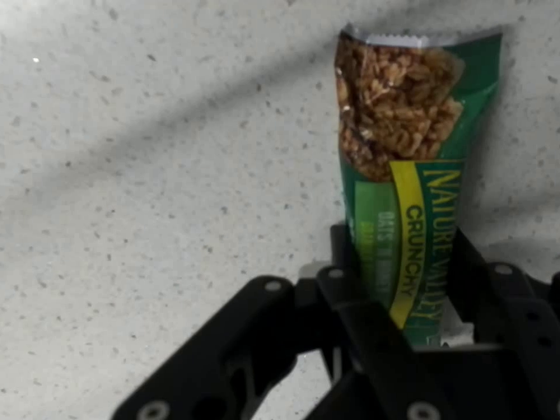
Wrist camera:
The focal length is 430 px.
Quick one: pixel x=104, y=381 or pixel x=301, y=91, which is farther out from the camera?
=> Pixel x=104, y=381.
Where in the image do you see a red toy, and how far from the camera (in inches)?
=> Not in frame.
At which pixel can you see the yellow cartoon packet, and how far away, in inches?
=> No yellow cartoon packet in view.
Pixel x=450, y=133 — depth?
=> 4.9 in.
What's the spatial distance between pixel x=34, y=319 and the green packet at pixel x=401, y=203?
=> 7.2 in.
